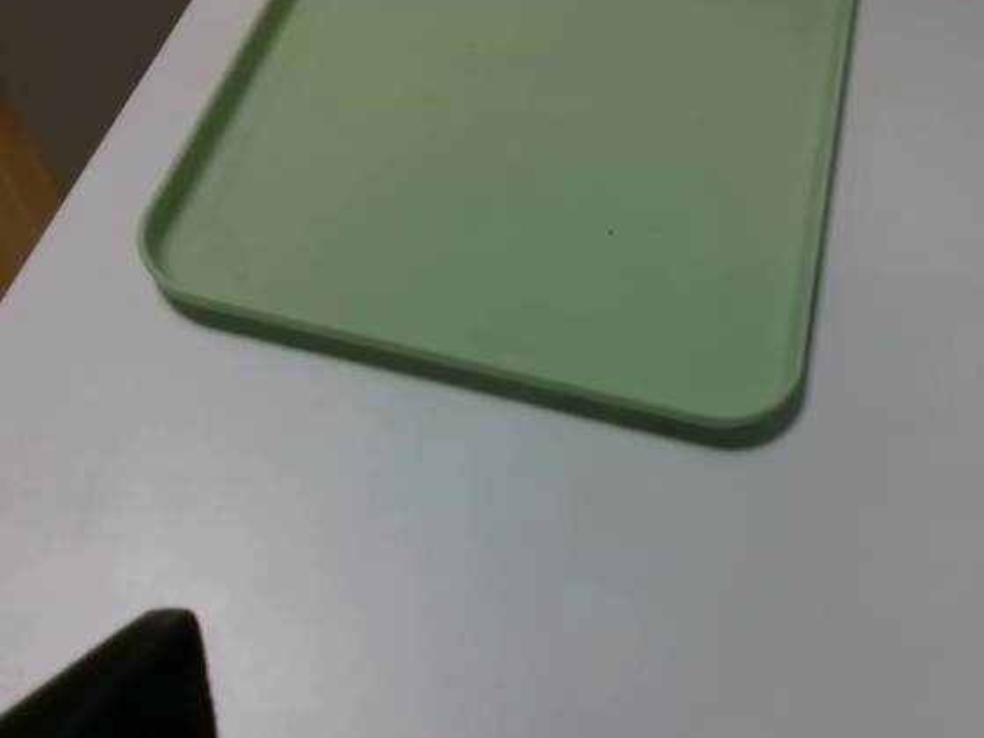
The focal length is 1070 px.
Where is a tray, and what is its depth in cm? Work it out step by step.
Pixel: (550, 194)
Opposite edges: (194, 133), (822, 220)
Apparent size = sqrt((822 - 194)^2 + (220 - 133)^2) = 634 px
Physical size ≈ 26.6 cm
Depth = focal length * physical size / apparent size = 1070 * 26.6 / 634 = 44.9 cm
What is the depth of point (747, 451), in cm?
40.0
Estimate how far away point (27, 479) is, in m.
0.371
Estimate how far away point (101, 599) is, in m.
0.351
